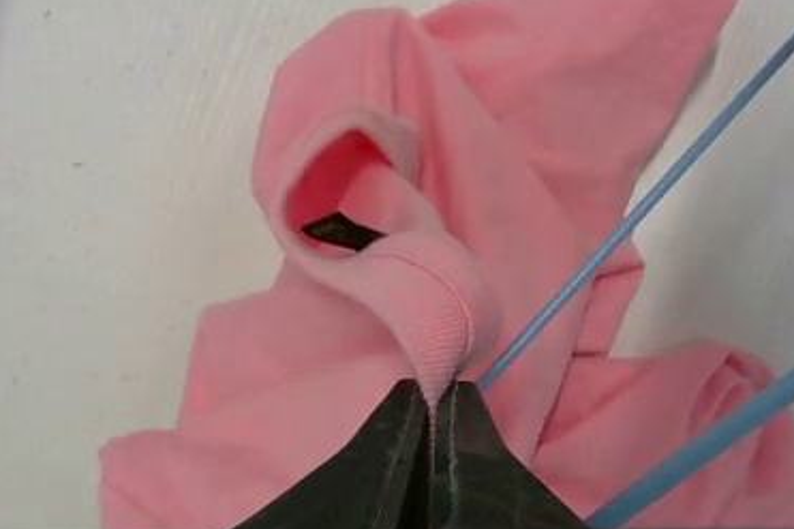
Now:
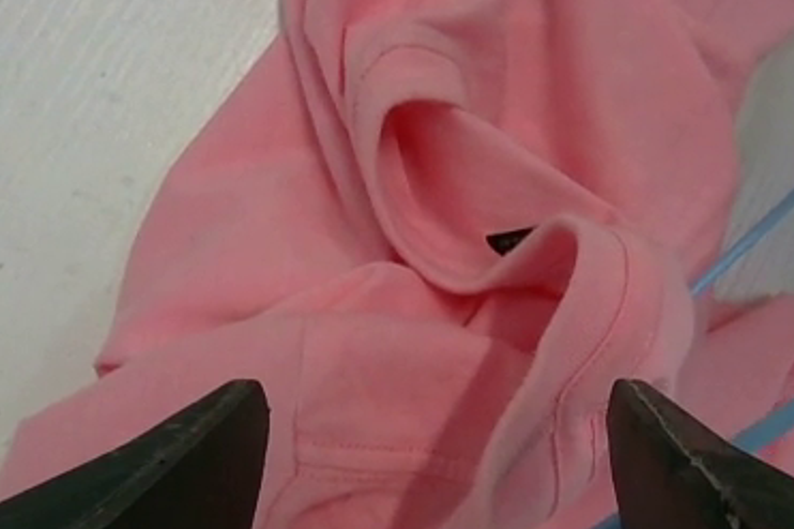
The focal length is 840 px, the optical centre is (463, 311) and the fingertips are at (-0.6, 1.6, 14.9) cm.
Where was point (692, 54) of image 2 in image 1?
[541, 188]
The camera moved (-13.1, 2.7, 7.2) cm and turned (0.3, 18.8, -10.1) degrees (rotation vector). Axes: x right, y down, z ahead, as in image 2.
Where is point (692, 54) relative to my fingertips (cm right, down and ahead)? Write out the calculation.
Match in image 1: (541, 188)
Lens distortion: small
Corrected for the turn = (541, 188) rotated by (-0.3, -18.8, 10.1) degrees = (284, 181)
Parallax in x = 284 - 692 = -408 px
Pixels from centre = 284 - 463 = -179 px
Depth = (focal length × move right - pixels from centre × move ahead) / parallax = (840 × (-13.1) - (-179) × 7.2) / (-408) = (-11004 - (-1288.8)) / (-408) = -9715.2 / (-408) = 23.8 cm
Right of the camera = (x - centre x) × depth / focal length = (692 - 463) × 23.8 / 840 = 6.5 cm
Down from the camera = (y - centre y) × depth / focal length = (54 - 311) × 23.8 / 840 = -7.3 cm
From the fingertips = (right, down, depth) - fingertips = (6.5, -7.3, 23.8) - (-0.6, 1.6, 14.9) = (7.1, -8.9, 8.9) cm
If I closed now, would that point be between the fingertips? no
